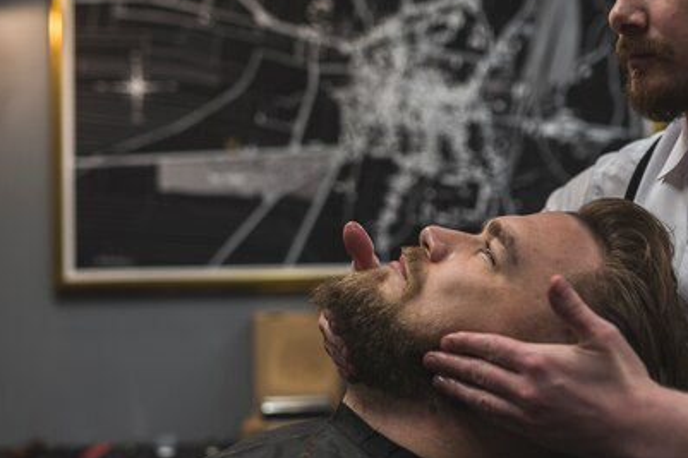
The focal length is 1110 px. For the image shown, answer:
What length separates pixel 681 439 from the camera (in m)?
1.20

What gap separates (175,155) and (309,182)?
1.39 feet

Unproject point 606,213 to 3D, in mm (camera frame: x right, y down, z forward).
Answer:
(405, -24, 1695)

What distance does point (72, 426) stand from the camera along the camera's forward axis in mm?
3568

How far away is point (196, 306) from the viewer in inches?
140

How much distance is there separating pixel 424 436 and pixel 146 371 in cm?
207

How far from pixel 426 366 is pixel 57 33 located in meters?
2.34

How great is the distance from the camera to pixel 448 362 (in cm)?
140

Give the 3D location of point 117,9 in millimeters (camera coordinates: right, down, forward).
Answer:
(-704, -685, 3531)

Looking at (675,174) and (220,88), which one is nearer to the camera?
(675,174)

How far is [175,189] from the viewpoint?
3.51m

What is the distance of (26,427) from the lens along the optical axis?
358cm

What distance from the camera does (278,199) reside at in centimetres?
349

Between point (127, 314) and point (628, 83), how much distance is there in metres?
2.28

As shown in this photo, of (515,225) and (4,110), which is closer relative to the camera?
(515,225)

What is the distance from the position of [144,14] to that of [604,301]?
2.31 metres

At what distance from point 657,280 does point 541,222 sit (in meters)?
0.20

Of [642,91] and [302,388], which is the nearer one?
[642,91]

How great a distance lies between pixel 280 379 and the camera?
3416 millimetres

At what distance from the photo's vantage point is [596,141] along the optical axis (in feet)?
11.5

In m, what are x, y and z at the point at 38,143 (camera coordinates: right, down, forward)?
(-0.96, -0.27, 3.57)
